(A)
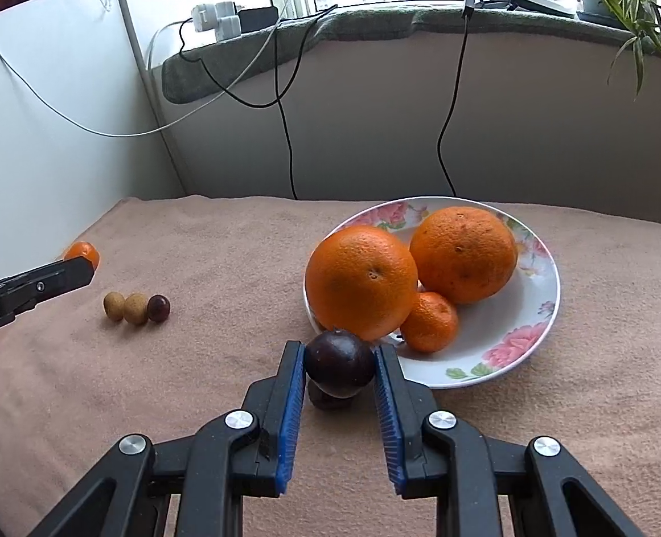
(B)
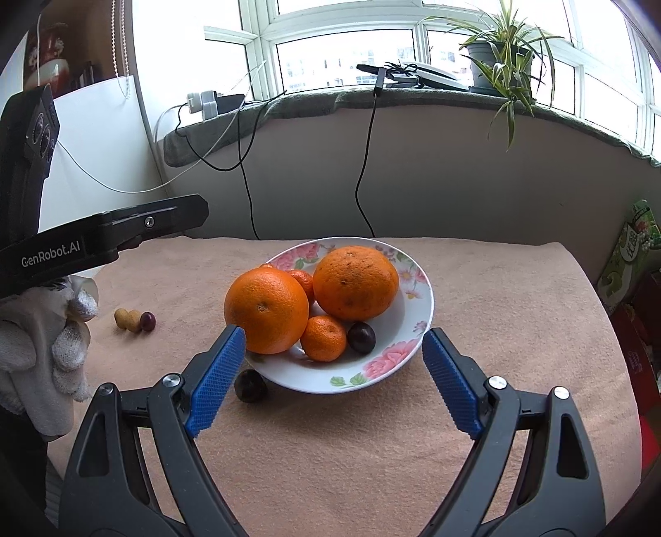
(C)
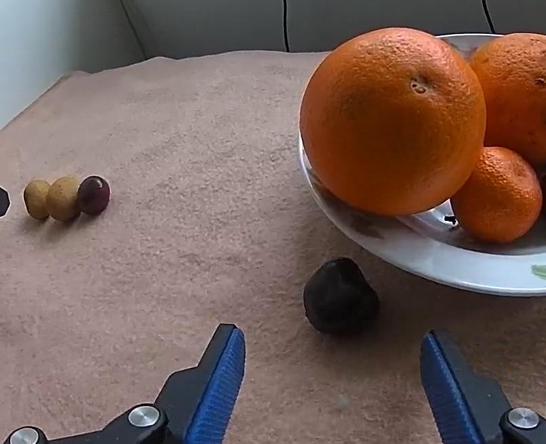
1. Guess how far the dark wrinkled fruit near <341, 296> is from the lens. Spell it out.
Fourteen centimetres.
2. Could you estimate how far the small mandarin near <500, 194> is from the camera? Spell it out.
Thirteen centimetres.
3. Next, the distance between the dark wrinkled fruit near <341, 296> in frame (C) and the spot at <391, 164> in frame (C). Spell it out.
Five centimetres.
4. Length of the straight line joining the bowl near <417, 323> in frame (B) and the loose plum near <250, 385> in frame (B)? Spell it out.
Fourteen centimetres.
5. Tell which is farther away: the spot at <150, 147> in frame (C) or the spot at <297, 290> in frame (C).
The spot at <150, 147> in frame (C).
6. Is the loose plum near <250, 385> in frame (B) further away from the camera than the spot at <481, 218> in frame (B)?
No.
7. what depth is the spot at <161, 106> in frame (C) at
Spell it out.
Thirty-two centimetres.
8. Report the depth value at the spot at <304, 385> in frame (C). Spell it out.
Fourteen centimetres.
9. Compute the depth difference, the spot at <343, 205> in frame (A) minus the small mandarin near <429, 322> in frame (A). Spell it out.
Seventeen centimetres.
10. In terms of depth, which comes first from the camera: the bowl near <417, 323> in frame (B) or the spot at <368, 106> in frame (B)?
The bowl near <417, 323> in frame (B).
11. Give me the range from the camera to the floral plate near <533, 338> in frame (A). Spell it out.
Seventeen centimetres.
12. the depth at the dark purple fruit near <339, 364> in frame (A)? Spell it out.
Eleven centimetres.
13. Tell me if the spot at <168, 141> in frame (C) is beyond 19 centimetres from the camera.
Yes.
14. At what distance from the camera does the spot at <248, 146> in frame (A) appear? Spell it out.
Fifty-three centimetres.
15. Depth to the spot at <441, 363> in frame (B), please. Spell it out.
Nine centimetres.
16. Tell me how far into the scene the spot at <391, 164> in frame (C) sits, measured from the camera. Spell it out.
Eleven centimetres.
